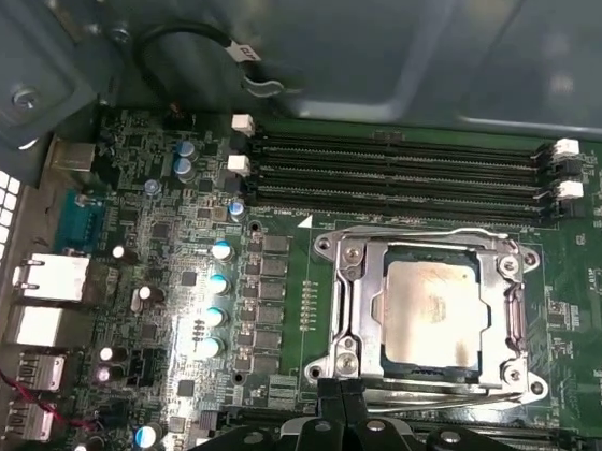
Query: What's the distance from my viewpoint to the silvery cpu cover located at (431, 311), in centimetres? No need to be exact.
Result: 18 centimetres.
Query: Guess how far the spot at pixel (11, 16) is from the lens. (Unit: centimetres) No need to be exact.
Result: 12 centimetres.
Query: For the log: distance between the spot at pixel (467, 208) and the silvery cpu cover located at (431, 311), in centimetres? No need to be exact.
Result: 5 centimetres.
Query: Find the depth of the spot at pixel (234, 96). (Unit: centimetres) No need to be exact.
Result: 20 centimetres.
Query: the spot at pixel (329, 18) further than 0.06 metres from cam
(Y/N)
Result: Y.
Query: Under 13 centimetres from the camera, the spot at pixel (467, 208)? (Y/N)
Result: N.
